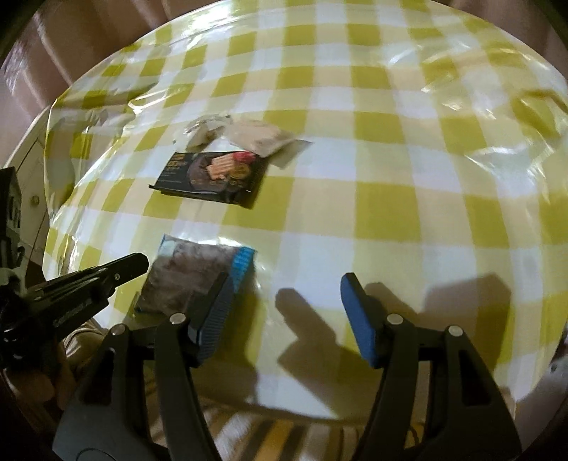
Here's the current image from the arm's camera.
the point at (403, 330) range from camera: 6.5 cm
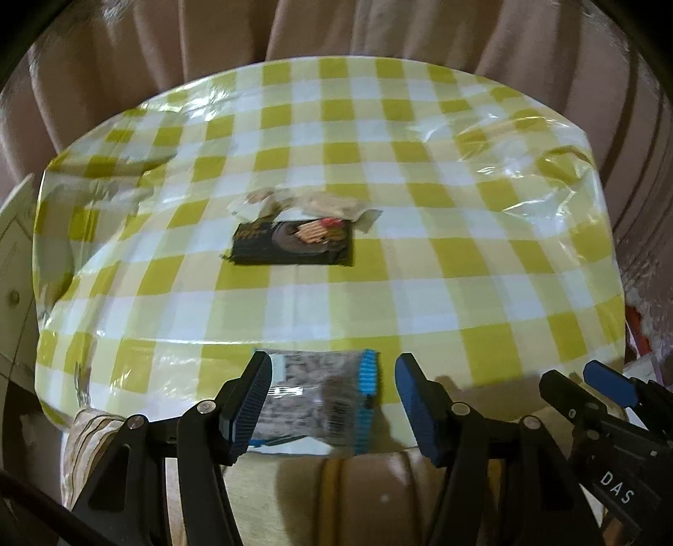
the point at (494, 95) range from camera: 30.1 cm
